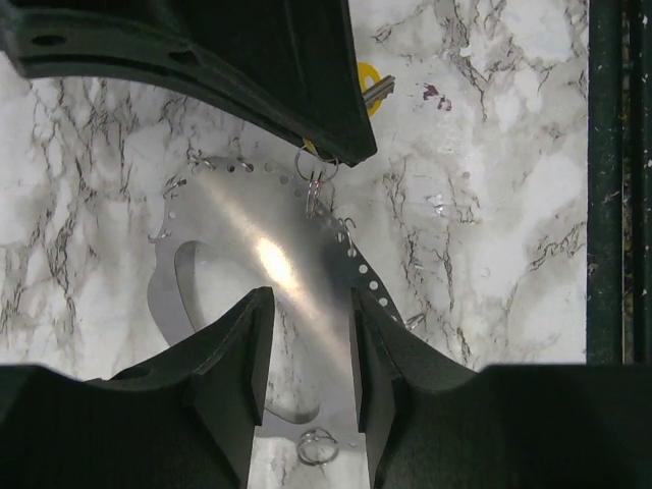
Find which of the spot at [313, 196] and the spot at [146, 381] lies farther from the camera. Reply in plain English.

It's the spot at [313, 196].

closest to cam between the spot at [381, 71] and the spot at [339, 20]? Reply in plain English.

The spot at [339, 20] is nearer.

Camera distance of the spot at [163, 225]? A rough figure will do. Reply in plain English.

Around 23 centimeters.

Tell me if the spot at [456, 145] is nearer to the camera than 10 centimeters. Answer yes or no.

No

How far back from the lens is the spot at [87, 168]? A rough figure will do. Reply in plain English.

Depth: 24 centimeters.

Estimate the distance that separates the spot at [87, 168] and the spot at [146, 381]. A rough figure will do. Reply in plain English.

I get 22 centimeters.

